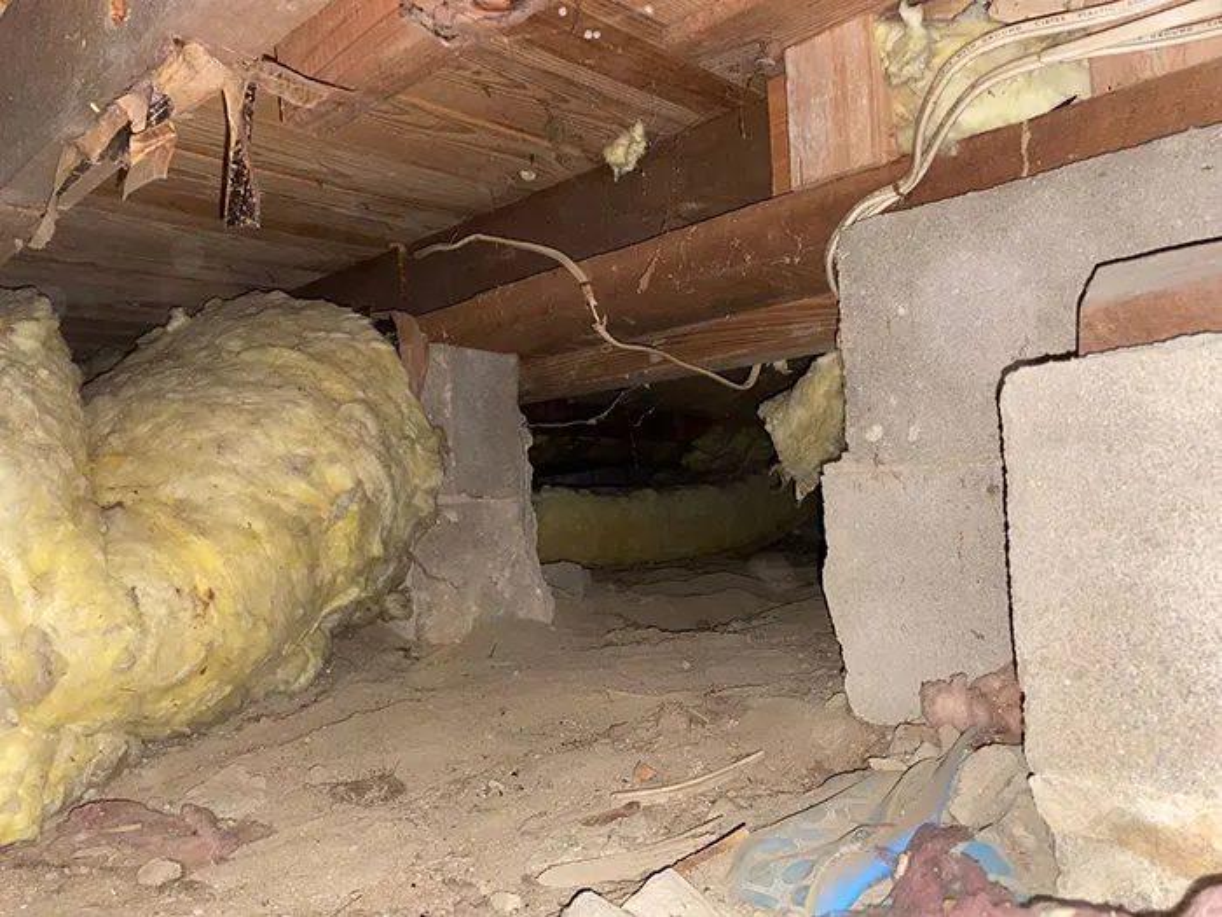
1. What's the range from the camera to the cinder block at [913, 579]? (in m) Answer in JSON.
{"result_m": 0.976}
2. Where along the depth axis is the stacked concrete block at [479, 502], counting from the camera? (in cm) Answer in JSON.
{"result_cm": 154.9}
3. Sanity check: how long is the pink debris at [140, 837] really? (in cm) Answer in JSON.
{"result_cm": 19.7}
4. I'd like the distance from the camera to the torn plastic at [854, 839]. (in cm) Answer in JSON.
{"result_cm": 84.5}
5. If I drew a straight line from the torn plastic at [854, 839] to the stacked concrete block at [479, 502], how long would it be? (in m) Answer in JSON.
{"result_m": 0.809}
